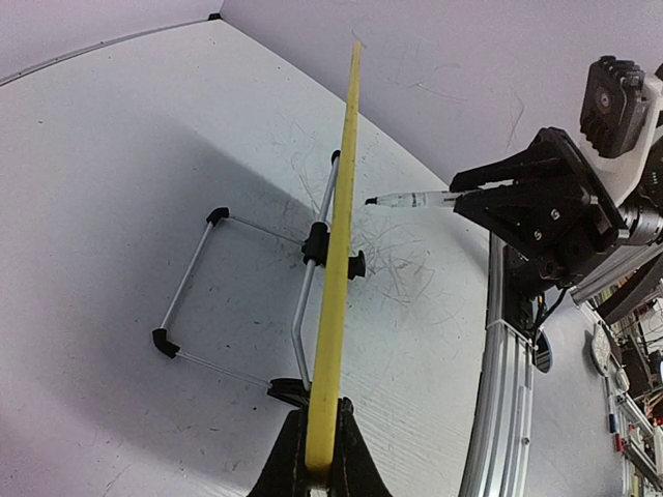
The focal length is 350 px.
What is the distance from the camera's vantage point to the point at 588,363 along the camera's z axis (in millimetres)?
596

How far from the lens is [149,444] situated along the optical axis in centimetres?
20.2

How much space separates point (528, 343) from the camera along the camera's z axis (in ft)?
1.573

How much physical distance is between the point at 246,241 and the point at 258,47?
47.1cm

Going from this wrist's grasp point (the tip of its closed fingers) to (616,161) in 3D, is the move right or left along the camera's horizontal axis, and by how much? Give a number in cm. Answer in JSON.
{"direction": "right", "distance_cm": 17.2}

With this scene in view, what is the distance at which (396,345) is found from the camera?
369 mm

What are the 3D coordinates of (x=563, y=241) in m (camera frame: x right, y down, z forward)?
(0.160, 0.000, 0.198)

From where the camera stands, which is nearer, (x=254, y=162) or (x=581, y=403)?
(x=254, y=162)

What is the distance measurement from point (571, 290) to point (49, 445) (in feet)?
3.174

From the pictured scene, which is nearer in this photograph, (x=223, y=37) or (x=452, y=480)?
(x=452, y=480)

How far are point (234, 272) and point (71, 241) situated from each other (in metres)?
0.154

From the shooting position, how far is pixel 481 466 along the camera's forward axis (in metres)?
0.313

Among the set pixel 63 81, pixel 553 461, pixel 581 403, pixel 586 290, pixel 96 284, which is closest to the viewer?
pixel 96 284

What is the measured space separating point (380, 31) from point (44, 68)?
1.830ft

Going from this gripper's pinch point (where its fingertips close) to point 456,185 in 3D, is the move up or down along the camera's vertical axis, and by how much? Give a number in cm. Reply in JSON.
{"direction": "up", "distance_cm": 8.6}

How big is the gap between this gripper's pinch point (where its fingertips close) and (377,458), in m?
0.243

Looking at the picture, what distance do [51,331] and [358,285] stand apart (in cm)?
30.9

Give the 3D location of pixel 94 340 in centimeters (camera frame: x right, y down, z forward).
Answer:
(-17.3, 7.4, 22.2)

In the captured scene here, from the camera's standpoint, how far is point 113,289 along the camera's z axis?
25.2cm

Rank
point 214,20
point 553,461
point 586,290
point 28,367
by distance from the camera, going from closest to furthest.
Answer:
point 28,367 < point 553,461 < point 214,20 < point 586,290

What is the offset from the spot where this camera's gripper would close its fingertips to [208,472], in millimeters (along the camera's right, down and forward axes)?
(-83, 117, 117)

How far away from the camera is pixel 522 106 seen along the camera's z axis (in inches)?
21.42

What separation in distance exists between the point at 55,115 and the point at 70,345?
0.269 metres

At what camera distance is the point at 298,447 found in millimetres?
71

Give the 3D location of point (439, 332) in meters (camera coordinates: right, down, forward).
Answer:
(0.146, 0.113, 0.413)

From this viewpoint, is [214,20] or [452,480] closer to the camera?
[452,480]

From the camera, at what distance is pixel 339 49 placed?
24.22 inches
